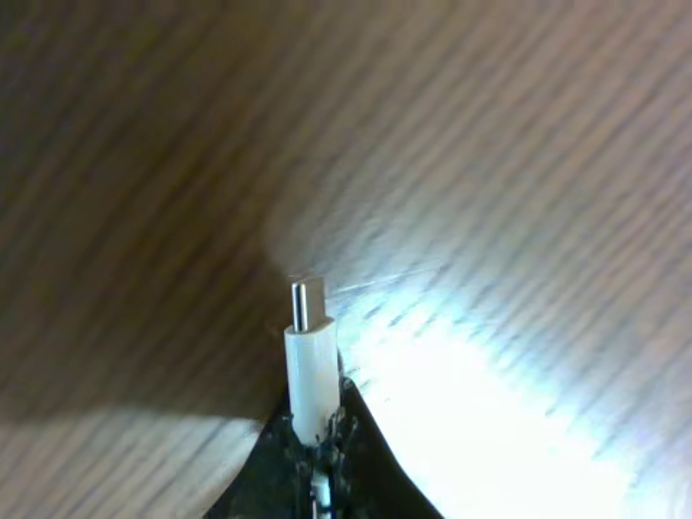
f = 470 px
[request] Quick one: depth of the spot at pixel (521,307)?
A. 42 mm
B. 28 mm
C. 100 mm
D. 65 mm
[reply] C
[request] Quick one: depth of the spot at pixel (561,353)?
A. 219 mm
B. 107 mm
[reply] B
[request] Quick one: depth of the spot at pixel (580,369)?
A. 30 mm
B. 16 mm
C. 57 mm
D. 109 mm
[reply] D
